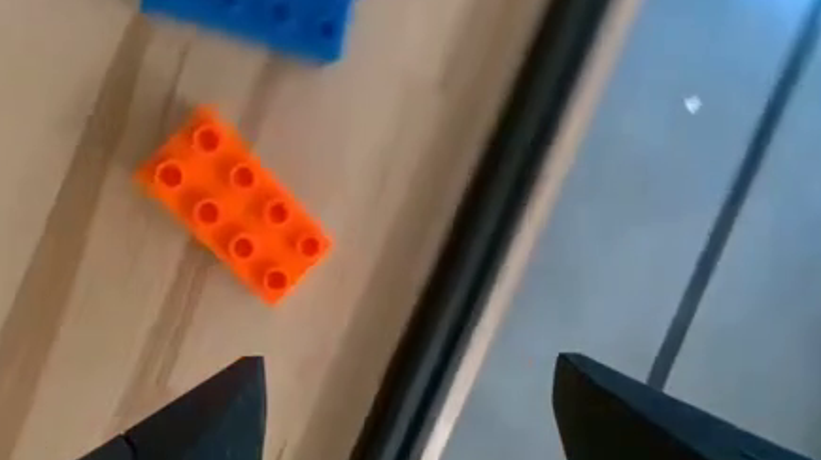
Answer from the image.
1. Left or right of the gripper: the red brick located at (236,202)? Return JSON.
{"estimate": "left"}
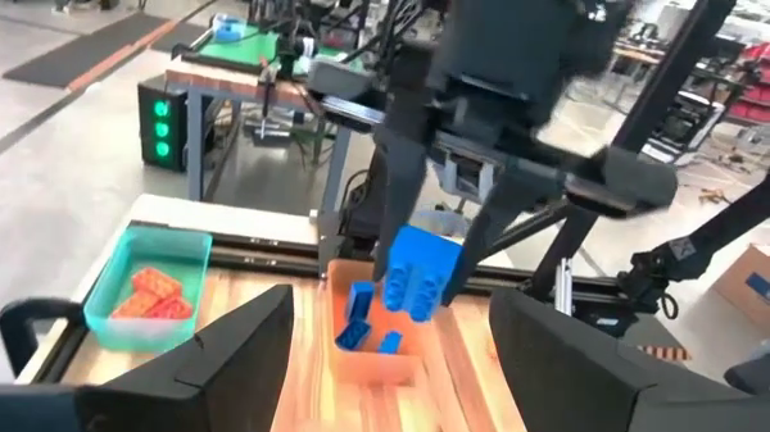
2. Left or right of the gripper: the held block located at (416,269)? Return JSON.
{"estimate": "right"}
